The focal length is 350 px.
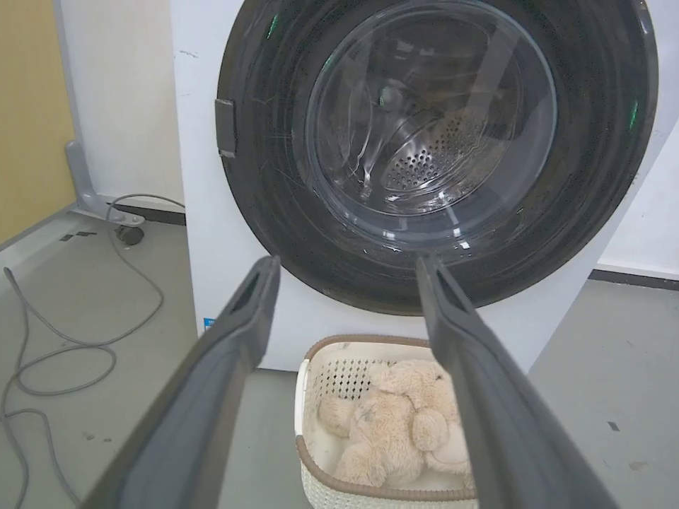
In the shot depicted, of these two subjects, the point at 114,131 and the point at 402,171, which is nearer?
the point at 402,171

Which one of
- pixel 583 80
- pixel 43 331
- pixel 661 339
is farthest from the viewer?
pixel 661 339

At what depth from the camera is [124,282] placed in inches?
34.10

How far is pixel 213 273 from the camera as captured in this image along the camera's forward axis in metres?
0.54

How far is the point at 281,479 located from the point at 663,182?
1260 millimetres

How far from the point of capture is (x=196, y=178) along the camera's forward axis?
17.97 inches

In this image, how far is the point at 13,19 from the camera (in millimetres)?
721

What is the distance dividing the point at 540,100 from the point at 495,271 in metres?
0.23

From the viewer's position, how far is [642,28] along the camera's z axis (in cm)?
30.6

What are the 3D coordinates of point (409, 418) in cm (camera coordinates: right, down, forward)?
(10.2, 24.0, 50.8)

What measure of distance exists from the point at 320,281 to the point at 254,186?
16.1 centimetres

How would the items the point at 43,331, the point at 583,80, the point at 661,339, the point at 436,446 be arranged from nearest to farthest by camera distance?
the point at 583,80 → the point at 436,446 → the point at 43,331 → the point at 661,339

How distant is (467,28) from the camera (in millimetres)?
370

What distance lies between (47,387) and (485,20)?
0.86m

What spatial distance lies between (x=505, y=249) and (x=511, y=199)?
0.231 ft

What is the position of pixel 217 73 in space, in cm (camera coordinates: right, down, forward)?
(-13.6, -20.3, 38.6)

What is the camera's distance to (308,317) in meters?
0.58

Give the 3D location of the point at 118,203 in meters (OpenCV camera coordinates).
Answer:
(-0.684, -0.159, 1.092)

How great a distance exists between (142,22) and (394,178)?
803 millimetres

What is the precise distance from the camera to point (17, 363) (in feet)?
2.10

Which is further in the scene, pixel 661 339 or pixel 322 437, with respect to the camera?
pixel 661 339

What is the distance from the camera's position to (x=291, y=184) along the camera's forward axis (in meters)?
0.45

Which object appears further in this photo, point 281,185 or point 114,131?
point 114,131
